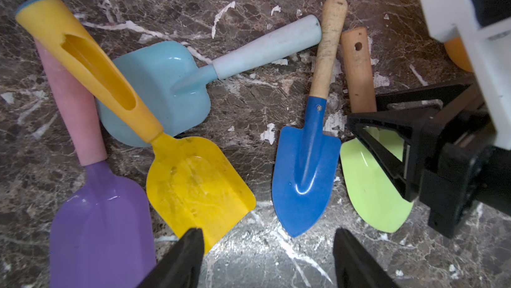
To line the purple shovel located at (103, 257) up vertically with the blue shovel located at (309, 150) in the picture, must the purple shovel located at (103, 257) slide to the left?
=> No.
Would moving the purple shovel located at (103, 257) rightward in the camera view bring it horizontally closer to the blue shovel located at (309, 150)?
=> Yes.
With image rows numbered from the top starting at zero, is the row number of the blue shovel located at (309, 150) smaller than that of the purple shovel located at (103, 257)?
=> Yes.
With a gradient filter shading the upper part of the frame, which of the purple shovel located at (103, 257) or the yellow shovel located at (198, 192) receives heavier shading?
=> The yellow shovel.
